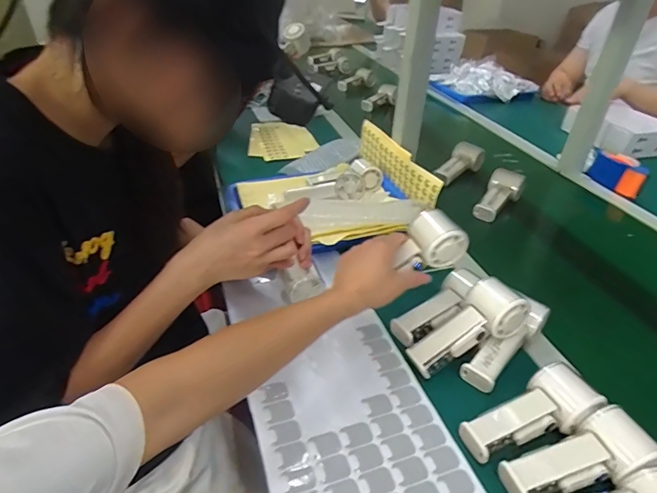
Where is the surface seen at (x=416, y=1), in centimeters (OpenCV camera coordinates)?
(14.5, -40.4, 70.1)

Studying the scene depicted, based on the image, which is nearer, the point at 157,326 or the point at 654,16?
the point at 157,326

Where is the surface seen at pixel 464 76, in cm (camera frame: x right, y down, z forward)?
(47.3, -59.0, 148.3)

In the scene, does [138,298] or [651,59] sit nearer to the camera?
[138,298]

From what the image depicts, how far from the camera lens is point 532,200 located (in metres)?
1.108

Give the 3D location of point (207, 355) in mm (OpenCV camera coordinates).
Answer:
(-105, 94, 365)

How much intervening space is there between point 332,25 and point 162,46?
201.2 centimetres

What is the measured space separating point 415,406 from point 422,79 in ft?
1.840

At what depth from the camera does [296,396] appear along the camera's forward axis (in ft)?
1.654

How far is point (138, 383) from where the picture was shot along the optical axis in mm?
325

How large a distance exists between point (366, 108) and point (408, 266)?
0.907 m

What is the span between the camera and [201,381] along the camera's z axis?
0.352 metres

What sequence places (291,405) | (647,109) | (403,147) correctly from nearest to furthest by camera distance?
(291,405)
(403,147)
(647,109)

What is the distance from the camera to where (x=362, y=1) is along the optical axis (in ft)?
6.884

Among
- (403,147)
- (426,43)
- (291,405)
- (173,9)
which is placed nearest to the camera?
(173,9)

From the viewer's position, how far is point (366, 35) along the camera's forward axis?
2.381 metres

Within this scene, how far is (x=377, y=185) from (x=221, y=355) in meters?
0.587

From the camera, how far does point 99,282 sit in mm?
486

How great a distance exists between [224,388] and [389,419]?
209mm

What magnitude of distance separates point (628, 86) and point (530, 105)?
31.4cm

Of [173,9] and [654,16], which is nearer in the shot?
[173,9]

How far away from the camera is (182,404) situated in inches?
13.21

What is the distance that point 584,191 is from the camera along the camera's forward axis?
1.013 meters
